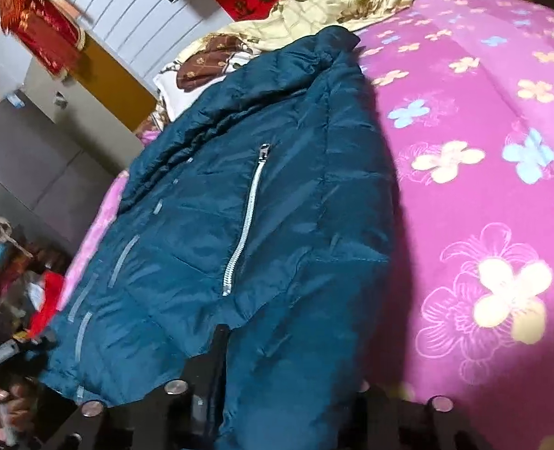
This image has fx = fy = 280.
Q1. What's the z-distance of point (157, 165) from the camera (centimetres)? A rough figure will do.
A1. It's 45 centimetres away.

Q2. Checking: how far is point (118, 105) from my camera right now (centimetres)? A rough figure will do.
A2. Roughly 142 centimetres.

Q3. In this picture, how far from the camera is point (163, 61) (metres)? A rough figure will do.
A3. Approximately 1.23 metres.

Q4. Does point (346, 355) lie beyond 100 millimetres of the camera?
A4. No.

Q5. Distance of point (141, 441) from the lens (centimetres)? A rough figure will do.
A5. 5 centimetres.

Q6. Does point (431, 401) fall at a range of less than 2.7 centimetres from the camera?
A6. No.

